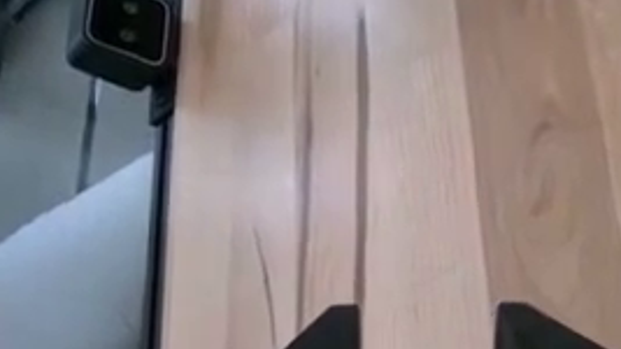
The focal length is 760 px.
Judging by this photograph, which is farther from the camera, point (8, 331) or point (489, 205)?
point (8, 331)

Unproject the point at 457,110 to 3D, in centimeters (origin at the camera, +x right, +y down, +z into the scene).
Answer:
(4.9, -2.1, 25.1)

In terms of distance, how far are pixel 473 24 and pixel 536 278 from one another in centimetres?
9.4

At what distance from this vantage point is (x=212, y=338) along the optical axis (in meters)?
0.32

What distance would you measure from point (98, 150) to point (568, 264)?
2320mm

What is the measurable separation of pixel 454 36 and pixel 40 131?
276.6 centimetres

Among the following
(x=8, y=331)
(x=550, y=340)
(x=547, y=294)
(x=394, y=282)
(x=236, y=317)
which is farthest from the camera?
(x=8, y=331)

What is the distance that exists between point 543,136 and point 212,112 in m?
0.20

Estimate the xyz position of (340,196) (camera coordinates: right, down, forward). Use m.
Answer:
(0.012, 0.009, 0.285)

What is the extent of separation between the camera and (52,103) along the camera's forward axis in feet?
9.26

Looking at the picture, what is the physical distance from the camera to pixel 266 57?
13.87 inches

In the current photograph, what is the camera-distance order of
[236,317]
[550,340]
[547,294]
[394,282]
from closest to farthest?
[550,340], [547,294], [394,282], [236,317]

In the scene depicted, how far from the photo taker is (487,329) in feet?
0.71

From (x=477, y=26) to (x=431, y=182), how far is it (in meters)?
0.06

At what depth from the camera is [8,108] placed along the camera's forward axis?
3.20 meters

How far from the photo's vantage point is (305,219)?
0.30 m

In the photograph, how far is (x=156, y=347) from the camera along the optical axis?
35.5 centimetres

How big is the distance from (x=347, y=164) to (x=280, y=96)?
63 mm

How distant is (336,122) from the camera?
0.30m

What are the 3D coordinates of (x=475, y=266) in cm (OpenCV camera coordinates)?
(5.1, 2.8, 22.7)

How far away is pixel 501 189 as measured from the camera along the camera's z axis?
0.23 m

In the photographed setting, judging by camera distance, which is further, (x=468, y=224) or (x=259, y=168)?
(x=259, y=168)
